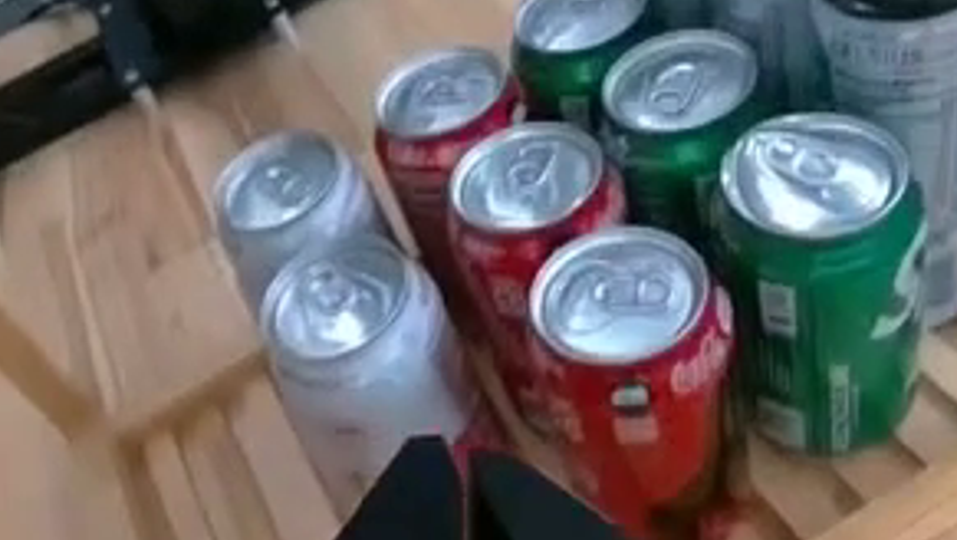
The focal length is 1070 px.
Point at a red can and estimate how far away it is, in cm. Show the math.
Location: (629, 301)
Edge pixels: (547, 391), (721, 391)
Size in the image = 721 - 547 = 174 px
Actual size ≈ 5.2 cm
Distance = focal length × actual size / size in the image = 1070 × 5.2 / 174 = 32.0 cm
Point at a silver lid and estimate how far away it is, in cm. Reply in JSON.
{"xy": [817, 169], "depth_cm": 32.7}
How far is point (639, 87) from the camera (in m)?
0.381
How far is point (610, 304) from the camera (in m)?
0.321
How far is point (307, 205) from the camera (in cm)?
40.2
